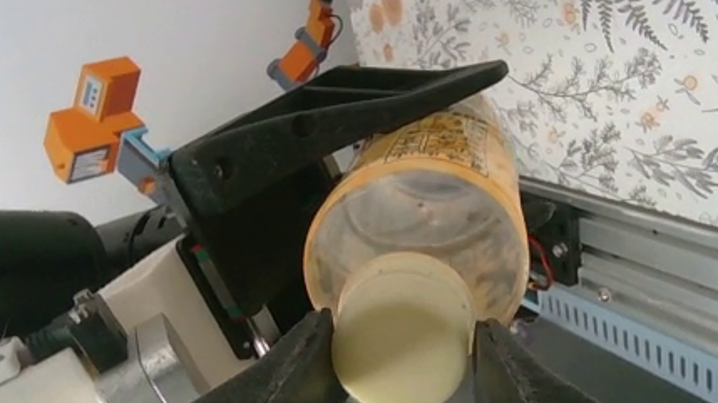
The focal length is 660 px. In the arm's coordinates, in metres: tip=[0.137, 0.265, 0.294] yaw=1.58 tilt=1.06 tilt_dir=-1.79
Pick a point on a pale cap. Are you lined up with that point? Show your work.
Pale cap: pixel (404, 331)
Where the gripper would land if lowered straight down: (402, 326)
Error right in the image: about 0.006 m
Error up in the image: about 0.006 m
Image right, in the arm's axes = (cos(yaw), sin(yaw)) = (cos(1.58), sin(1.58)) = (-0.009, 1.000)
Image up, in the arm's axes = (-sin(yaw), cos(yaw)) = (-1.000, -0.009)
Move = error right * image right + error up * image up = 0.006 * (-0.009, 1.000) + 0.006 * (-1.000, -0.009) = (-0.006, 0.006) m
Goal = tip + move = (0.137, 0.265) + (-0.006, 0.006) = (0.131, 0.271) m
Distance to move = sqrt((-0.006)^2 + 0.006^2) = 0.008 m
Lined up (within 0.02 m)? 0.008 < 0.02, so yes
